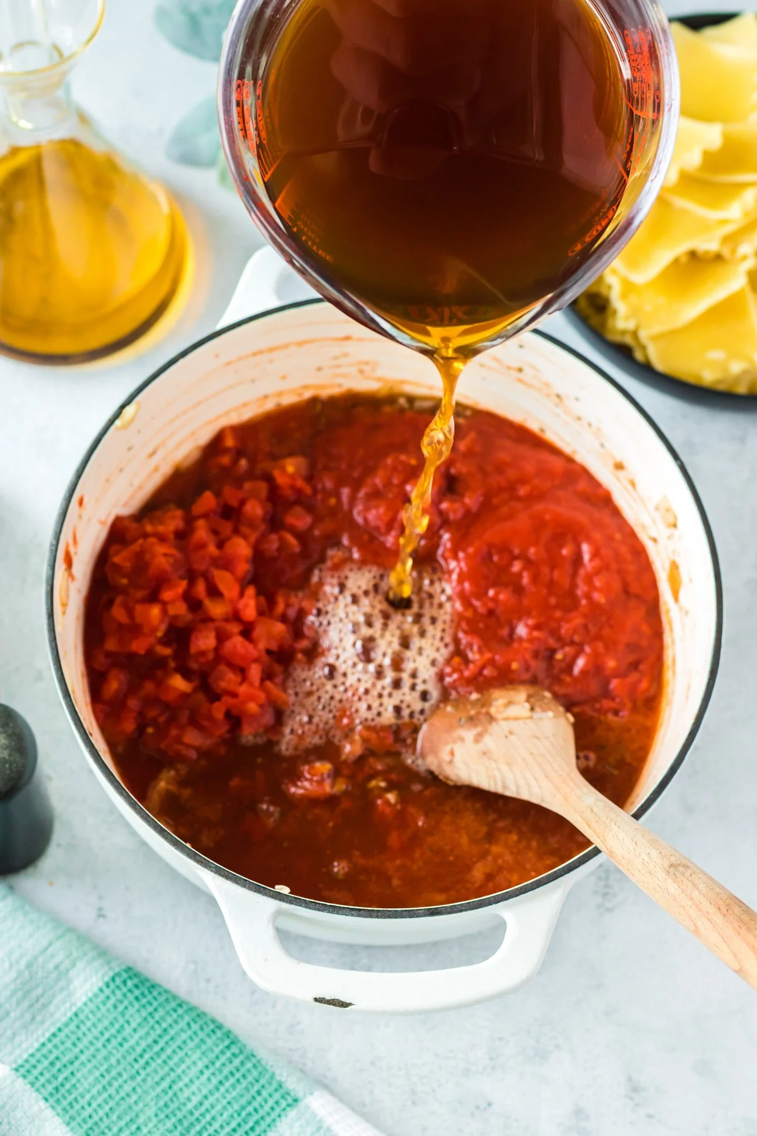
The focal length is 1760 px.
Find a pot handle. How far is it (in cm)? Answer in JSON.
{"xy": [383, 985], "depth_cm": 64.7}
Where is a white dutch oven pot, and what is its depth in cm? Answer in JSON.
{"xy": [371, 363], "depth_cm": 79.8}
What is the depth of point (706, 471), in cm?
82.4
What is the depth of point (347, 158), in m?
0.600
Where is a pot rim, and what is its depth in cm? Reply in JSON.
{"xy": [299, 900], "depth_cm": 63.5}
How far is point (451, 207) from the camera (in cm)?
60.1
